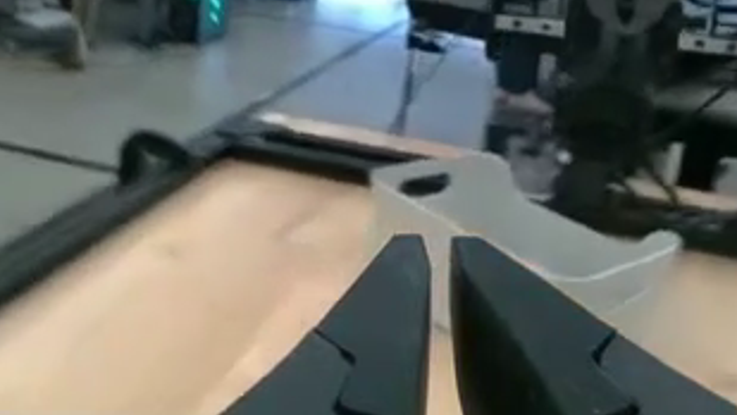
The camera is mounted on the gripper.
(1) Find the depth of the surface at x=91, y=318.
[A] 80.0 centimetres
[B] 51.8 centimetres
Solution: [B] 51.8 centimetres
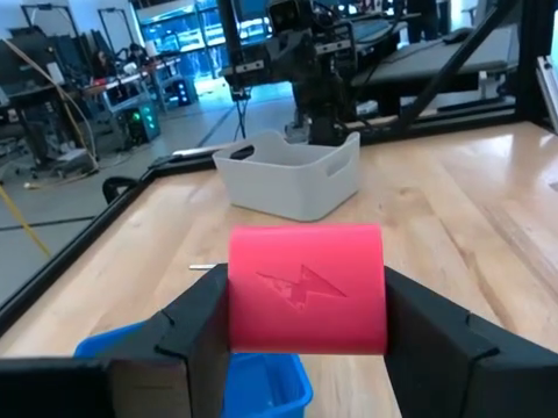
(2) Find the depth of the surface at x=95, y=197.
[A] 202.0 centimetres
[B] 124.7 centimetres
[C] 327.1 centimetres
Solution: [C] 327.1 centimetres
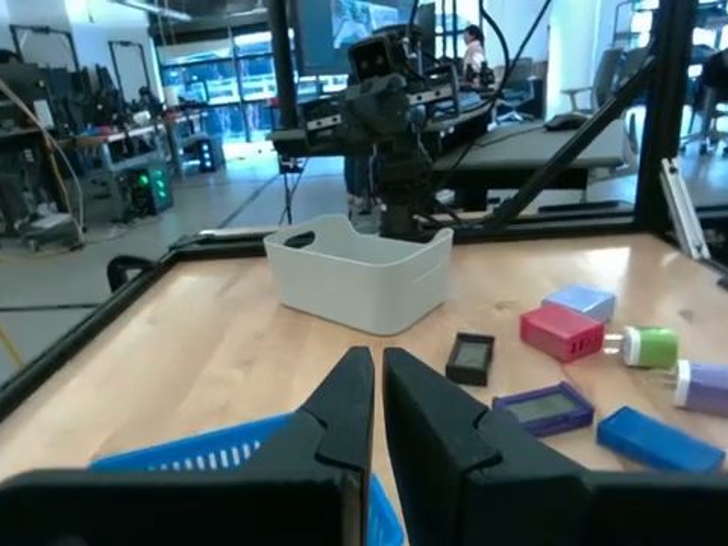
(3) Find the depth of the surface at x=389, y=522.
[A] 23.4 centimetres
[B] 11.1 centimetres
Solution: [A] 23.4 centimetres
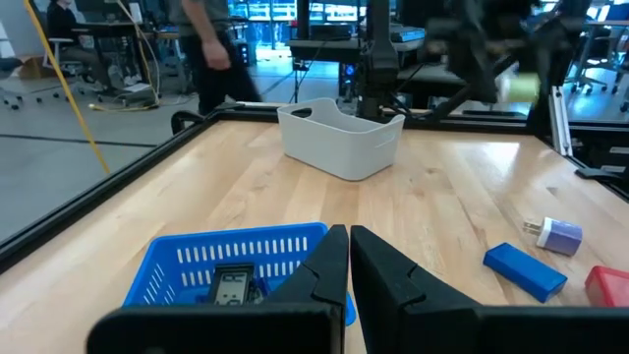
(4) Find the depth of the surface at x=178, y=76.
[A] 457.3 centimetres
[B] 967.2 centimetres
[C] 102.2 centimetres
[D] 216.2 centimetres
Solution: [A] 457.3 centimetres
